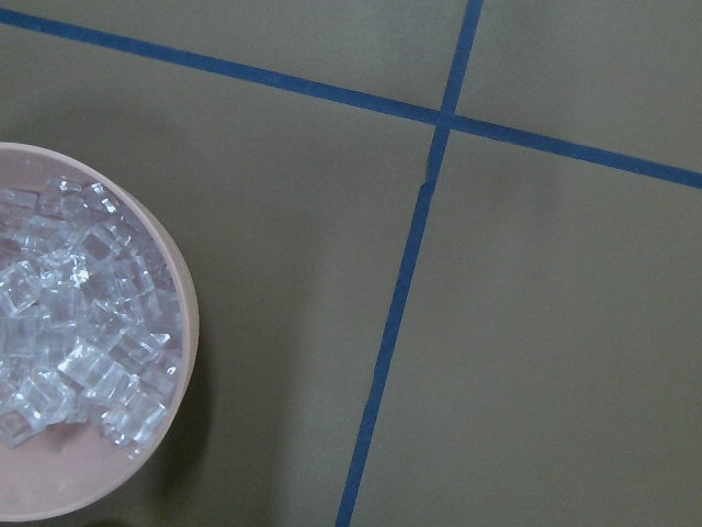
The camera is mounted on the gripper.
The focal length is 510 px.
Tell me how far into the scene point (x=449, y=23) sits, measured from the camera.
34.3 cm

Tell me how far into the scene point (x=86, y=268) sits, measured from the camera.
30.6 cm

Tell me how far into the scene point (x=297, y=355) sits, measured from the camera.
35.8 cm

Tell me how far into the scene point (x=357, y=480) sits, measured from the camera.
36.1 cm

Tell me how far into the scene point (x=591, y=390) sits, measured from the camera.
35.2 cm

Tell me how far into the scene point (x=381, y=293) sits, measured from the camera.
35.4 cm

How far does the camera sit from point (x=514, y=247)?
34.9 cm

